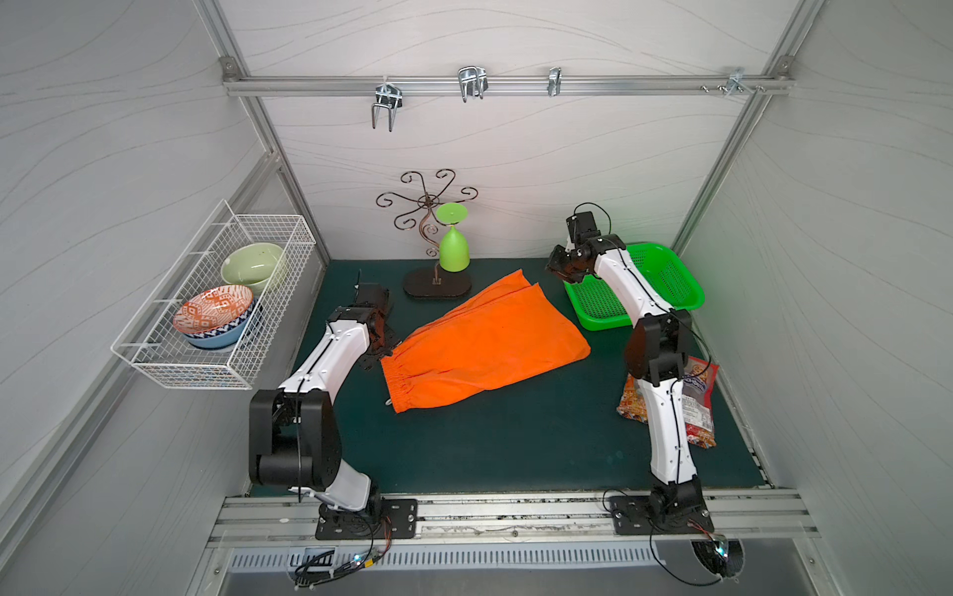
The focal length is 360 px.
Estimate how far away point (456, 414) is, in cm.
89.7
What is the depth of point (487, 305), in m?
1.08
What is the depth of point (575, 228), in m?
0.84
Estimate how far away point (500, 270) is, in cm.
119.0
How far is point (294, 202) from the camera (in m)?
1.04
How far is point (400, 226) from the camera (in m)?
0.85
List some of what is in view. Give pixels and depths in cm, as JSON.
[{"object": "dark metal scroll cup stand", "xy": [437, 282], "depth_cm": 115.0}, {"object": "green plastic goblet", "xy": [454, 256], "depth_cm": 94.0}]
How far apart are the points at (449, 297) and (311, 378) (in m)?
0.65
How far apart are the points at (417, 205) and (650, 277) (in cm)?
76.8
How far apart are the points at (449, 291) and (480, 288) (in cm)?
9.7
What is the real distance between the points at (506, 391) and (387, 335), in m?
0.33
